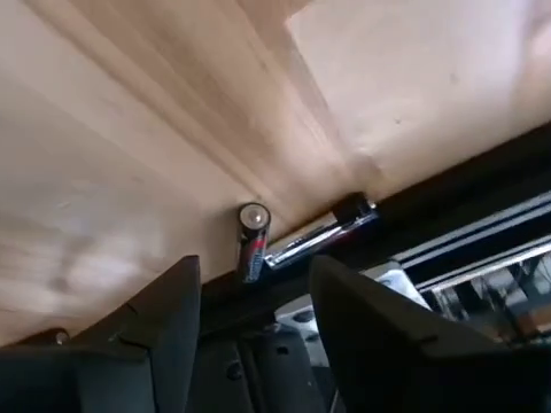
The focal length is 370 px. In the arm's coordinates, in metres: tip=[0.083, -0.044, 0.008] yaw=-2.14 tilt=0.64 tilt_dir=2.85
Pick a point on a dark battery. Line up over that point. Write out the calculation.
Dark battery: at (251, 239)
Going straight down, the gripper lands at: (246, 218)
Offset right in the image: about 0.001 m
Offset up in the image: about -0.008 m
Image right, in the arm's axes = (cos(yaw), sin(yaw)) = (cos(-2.14), sin(-2.14)) = (-0.539, -0.842)
Image up, in the arm's axes = (-sin(yaw), cos(yaw)) = (0.842, -0.539)
Move = offset right * image right + offset up * image up = 0.001 * (-0.539, -0.842) + (-0.008) * (0.842, -0.539) = (-0.007, 0.003) m
Target = tip + move = (0.083, -0.044) + (-0.007, 0.003) = (0.076, -0.041) m
Length of the move = sqrt((-0.007)^2 + 0.003^2) = 0.008 m
Already lined up (within 0.02 m)? 0.008 < 0.02, so yes
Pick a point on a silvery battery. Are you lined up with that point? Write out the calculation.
Silvery battery: at (324, 233)
Going straight down, the gripper lands at: (246, 218)
Offset right in the image: about 0.029 m
Offset up in the image: about -0.014 m
Image right, in the arm's axes = (cos(yaw), sin(yaw)) = (cos(-2.14), sin(-2.14)) = (-0.539, -0.842)
Image up, in the arm's axes = (-sin(yaw), cos(yaw)) = (0.842, -0.539)
Move = offset right * image right + offset up * image up = 0.029 * (-0.539, -0.842) + (-0.014) * (0.842, -0.539) = (-0.027, -0.017) m
Target = tip + move = (0.083, -0.044) + (-0.027, -0.017) = (0.056, -0.061) m
Length of the move = sqrt((-0.027)^2 + (-0.017)^2) = 0.032 m
Lined up (within 0.02 m)? 0.032 >= 0.02, so no
